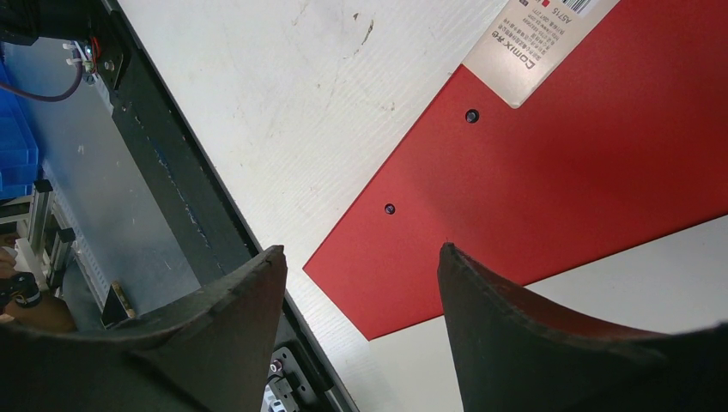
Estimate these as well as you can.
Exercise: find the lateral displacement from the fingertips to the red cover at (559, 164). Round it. Right 11cm.
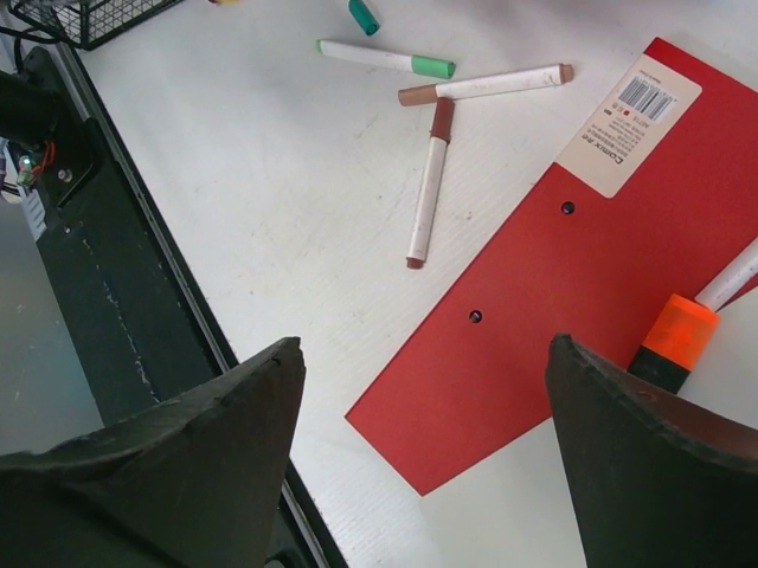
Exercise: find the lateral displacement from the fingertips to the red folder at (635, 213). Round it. Right 12cm.
